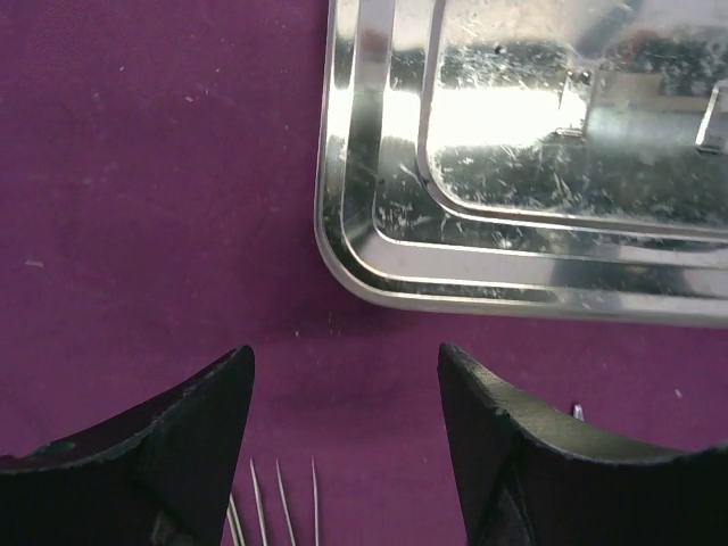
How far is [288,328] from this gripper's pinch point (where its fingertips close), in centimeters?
3.9

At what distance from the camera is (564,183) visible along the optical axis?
0.170m

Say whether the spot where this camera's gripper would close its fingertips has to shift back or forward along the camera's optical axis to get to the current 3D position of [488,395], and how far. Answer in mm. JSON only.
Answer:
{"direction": "back", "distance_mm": 50}

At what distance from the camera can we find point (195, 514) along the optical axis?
97 mm

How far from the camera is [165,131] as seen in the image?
15.3 centimetres

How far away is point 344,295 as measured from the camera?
0.579 feet

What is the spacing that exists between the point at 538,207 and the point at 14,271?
199mm

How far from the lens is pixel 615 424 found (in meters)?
0.207

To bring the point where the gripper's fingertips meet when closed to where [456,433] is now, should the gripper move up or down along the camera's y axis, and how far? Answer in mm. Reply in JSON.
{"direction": "down", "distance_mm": 20}

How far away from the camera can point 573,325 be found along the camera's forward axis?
19.0 cm

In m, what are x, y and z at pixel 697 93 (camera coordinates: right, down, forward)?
(0.123, -0.069, 0.166)

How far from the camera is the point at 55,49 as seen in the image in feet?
0.467

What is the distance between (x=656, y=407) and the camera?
0.207 m

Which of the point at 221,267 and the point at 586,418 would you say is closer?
the point at 221,267

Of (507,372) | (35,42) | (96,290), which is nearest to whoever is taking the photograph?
(35,42)

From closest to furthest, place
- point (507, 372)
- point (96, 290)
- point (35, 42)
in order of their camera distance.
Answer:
1. point (35, 42)
2. point (96, 290)
3. point (507, 372)

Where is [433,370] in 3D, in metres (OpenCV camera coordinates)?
(0.027, 0.040, 0.190)

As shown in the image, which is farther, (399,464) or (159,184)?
(399,464)

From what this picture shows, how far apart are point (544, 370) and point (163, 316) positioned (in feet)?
0.529

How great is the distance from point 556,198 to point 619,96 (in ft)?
0.140

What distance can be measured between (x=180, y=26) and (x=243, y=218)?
0.066 m

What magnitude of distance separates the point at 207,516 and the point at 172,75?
13.5cm

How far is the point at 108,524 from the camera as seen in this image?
64 millimetres

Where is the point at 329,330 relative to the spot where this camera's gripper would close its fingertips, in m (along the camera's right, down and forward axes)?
(-0.009, -0.003, 0.032)

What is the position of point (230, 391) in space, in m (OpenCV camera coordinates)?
(-0.039, 0.032, 0.123)

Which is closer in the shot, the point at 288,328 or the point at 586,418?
the point at 288,328

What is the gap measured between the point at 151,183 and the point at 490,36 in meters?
0.130
